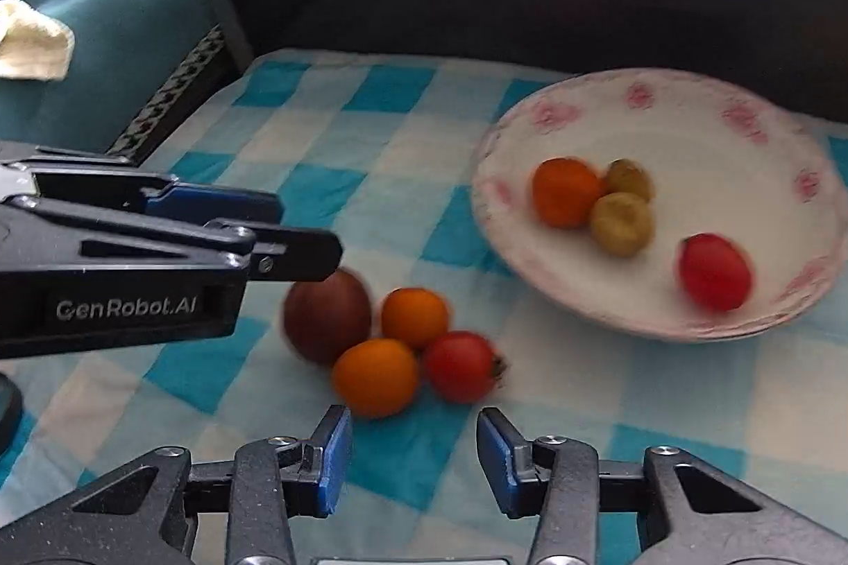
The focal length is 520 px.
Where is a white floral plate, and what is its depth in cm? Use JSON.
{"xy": [691, 118], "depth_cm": 24.9}
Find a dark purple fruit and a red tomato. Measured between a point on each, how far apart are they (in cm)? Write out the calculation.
Dark purple fruit: pixel (328, 315), depth ~ 20.6 cm
Red tomato: pixel (460, 365), depth ~ 19.1 cm
Difference in the image plane ~ 5.5 cm
Depth difference = 20.6 - 19.1 = 1.5 cm
Distance = sqrt(difference in the image plane**2 + depth difference**2) = sqrt(5.5**2 + 1.5**2) = 5.7 cm
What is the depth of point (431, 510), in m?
0.179
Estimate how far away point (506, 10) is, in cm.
30.8
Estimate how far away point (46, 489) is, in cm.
20.9
